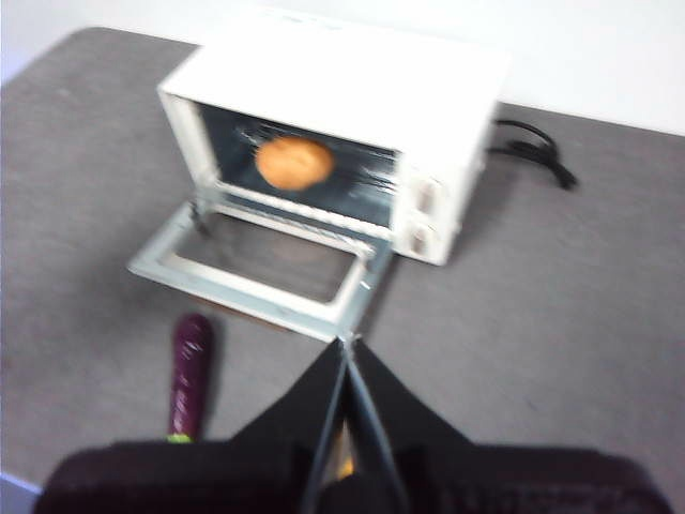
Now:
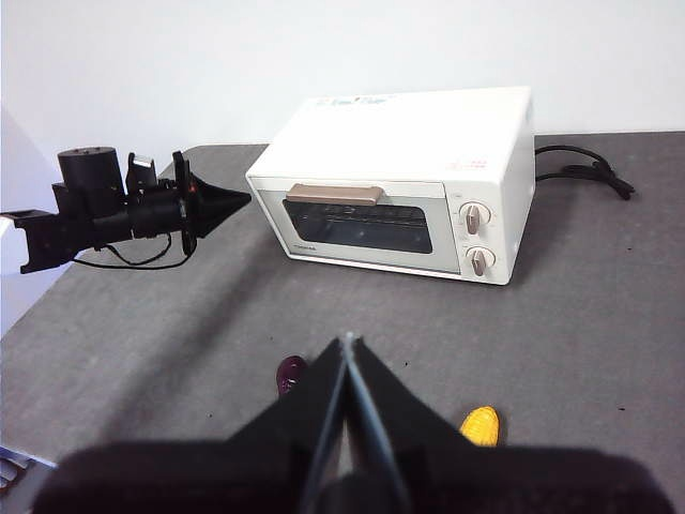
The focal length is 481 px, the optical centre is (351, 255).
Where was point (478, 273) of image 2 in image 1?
[415, 250]
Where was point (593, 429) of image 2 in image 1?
[504, 427]
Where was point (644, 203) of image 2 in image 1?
[582, 196]
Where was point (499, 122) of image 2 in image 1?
[468, 87]
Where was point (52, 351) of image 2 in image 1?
out of view
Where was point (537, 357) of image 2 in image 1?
[459, 344]
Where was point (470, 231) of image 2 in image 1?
[418, 207]
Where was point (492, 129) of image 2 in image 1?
[461, 93]
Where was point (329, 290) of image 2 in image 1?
[244, 239]
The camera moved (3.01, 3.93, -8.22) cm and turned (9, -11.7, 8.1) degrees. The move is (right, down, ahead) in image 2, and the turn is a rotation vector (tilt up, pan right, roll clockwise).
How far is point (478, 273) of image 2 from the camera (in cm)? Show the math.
In image 1: (415, 250)
Lens distortion: small
With the camera's turn undone = (415, 250) rotated by (-9, 11.7, -8.1) degrees = (524, 311)
Parallax in x = 524 - 478 = 46 px
Pixels from centre = 524 - 351 = 173 px
Depth = (focal length * move right - pixels from centre * move ahead) / parallax = (481 * 3.01 - 173 * (-8.22)) / 46 = (1447.81 - (-1422.06)) / 46 = 2869.87 / 46 = 62.4 cm
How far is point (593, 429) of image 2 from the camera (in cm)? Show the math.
In image 1: (504, 427)
Lens distortion: small
With the camera's turn undone = (504, 427) rotated by (-9, 11.7, -8.1) degrees = (672, 506)
Parallax in x = 672 - 593 = 79 px
Pixels from centre = 672 - 351 = 321 px
Depth = (focal length * move right - pixels from centre * move ahead) / parallax = (481 * 3.01 - 321 * (-8.22)) / 79 = (1447.81 - (-2638.62)) / 79 = 4086.43 / 79 = 51.7 cm
